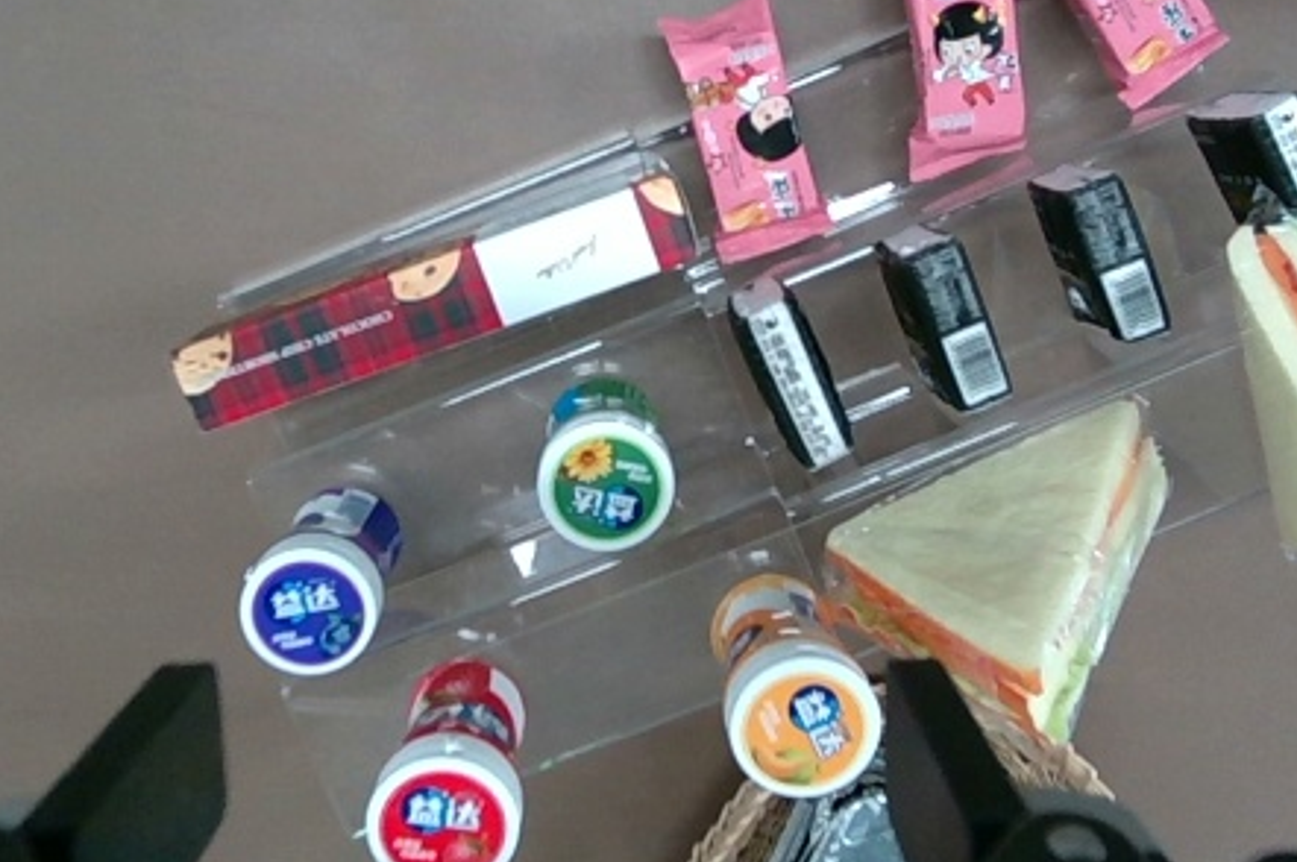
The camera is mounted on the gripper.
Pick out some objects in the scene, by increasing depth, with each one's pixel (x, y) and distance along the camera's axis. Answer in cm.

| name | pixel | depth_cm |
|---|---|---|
| sandwich | [1010, 570] | 40.9 |
| silver foil package | [773, 332] | 47.0 |
| silver foil package | [1095, 241] | 47.0 |
| silver foil package | [937, 303] | 47.1 |
| red plaid cookie box | [362, 326] | 49.6 |

